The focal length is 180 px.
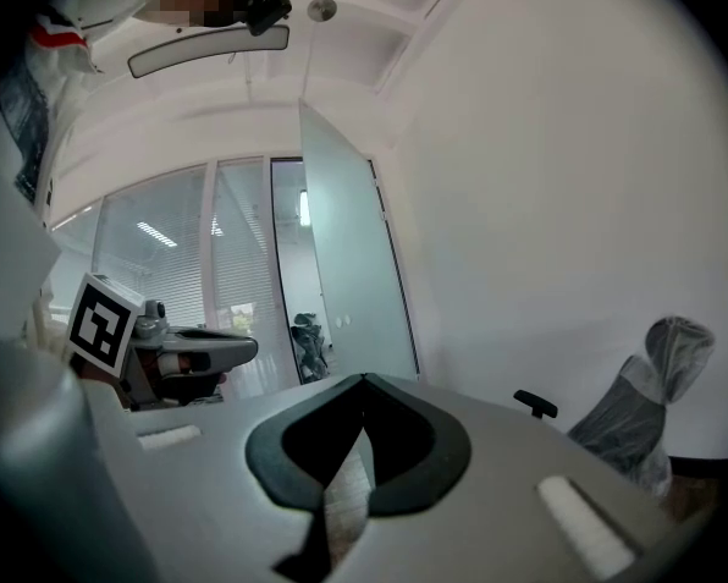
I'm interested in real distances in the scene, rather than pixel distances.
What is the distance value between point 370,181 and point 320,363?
2.018m

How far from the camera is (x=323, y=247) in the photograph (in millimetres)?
686

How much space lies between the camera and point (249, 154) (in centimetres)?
104.4

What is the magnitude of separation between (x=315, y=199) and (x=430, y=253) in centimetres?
94.0

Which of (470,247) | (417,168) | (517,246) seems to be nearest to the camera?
(517,246)

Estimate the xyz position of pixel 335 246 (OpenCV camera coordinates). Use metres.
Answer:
(-0.123, -0.193, 0.766)

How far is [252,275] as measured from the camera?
101.8 centimetres

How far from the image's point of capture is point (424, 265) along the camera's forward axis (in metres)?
1.404

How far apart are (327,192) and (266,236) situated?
542mm

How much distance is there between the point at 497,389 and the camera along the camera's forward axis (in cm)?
89.9

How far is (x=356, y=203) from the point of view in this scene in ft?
3.379

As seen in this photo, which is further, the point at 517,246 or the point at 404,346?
the point at 404,346

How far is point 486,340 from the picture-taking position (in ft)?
3.167

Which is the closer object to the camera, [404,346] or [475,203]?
[475,203]

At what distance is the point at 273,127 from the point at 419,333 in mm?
2036

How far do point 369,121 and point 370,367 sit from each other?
6.966ft

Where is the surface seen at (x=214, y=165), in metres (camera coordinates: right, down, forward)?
(-1.093, -0.896, 0.951)

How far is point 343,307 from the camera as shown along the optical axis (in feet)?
2.419

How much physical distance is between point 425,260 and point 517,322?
2.575 ft

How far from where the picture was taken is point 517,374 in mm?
784

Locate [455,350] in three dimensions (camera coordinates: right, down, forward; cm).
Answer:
(65.3, 42.8, 122.0)

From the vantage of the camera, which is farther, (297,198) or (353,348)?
(297,198)

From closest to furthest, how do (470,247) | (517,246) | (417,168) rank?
(517,246) < (470,247) < (417,168)
